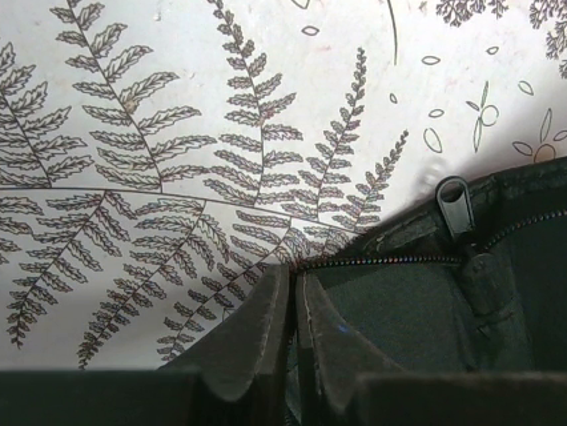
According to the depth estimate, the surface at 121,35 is 11.2 cm from the camera.
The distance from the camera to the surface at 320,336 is 9.4 cm.
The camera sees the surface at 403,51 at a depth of 13.8 cm.
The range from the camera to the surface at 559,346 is 17.8 cm.
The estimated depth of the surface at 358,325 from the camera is 16.1 cm.
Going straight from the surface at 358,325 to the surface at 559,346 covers 7.6 cm.
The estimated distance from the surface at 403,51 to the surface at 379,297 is 7.2 cm.
